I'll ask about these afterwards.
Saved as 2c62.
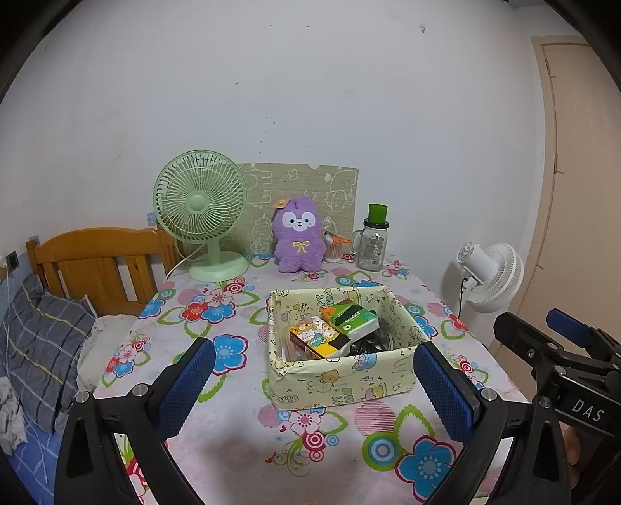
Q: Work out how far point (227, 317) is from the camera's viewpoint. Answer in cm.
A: 44.7 cm
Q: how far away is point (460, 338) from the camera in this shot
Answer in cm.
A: 40.3 cm
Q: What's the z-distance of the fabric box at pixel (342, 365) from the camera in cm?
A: 23.4 cm
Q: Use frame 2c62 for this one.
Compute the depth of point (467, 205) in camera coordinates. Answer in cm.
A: 78.1 cm
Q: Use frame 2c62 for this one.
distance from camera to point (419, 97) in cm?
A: 58.6 cm
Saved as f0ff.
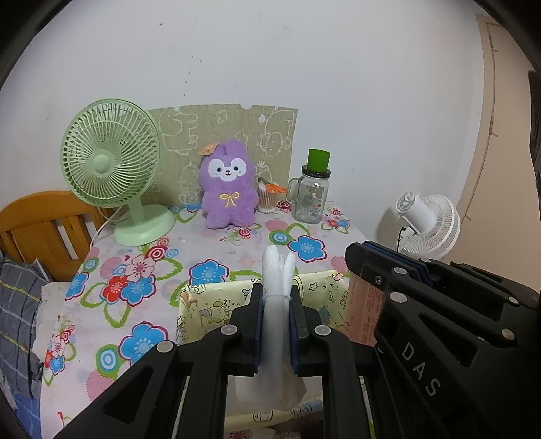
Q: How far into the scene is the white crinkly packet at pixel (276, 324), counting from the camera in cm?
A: 9.2 cm
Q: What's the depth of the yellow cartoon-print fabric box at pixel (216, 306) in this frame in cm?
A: 23.2 cm
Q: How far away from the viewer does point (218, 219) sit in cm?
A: 46.6 cm
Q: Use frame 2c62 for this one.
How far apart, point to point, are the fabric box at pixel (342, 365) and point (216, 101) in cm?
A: 72.8 cm
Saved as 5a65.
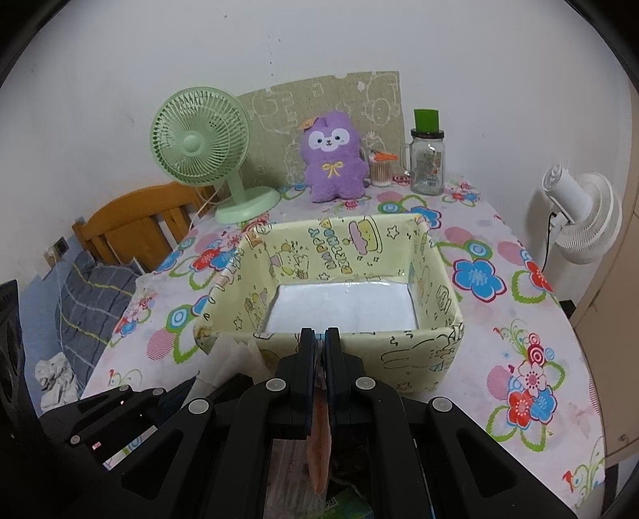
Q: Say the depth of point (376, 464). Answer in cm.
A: 4.8 cm
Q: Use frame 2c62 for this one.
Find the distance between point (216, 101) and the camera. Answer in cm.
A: 52.4 cm
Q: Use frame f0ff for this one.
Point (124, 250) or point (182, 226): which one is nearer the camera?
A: point (124, 250)
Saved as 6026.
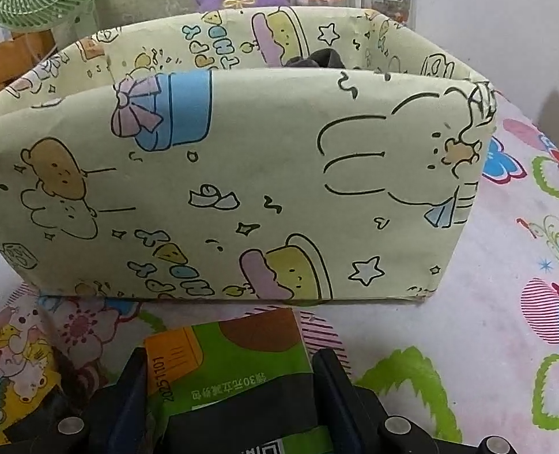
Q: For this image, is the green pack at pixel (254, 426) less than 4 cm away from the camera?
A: no
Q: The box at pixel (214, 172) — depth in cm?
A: 9.7 cm
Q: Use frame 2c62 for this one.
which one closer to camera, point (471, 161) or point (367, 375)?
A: point (367, 375)
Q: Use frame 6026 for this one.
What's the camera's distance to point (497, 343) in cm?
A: 13.0 cm
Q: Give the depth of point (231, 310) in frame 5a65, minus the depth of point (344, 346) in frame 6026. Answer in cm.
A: 8.1 cm
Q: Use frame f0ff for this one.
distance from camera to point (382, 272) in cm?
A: 9.6 cm
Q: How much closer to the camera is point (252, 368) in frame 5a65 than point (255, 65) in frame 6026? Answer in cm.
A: 7.4 cm
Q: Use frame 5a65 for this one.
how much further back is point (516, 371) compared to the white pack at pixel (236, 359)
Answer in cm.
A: 4.8 cm
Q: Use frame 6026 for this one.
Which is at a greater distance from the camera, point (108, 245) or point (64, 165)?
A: point (108, 245)
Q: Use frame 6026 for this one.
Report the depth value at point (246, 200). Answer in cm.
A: 10.4 cm
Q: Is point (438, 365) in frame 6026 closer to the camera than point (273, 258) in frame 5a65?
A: yes
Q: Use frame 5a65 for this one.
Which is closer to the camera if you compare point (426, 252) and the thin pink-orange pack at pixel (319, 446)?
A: the thin pink-orange pack at pixel (319, 446)
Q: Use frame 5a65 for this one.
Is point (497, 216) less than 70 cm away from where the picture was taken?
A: yes
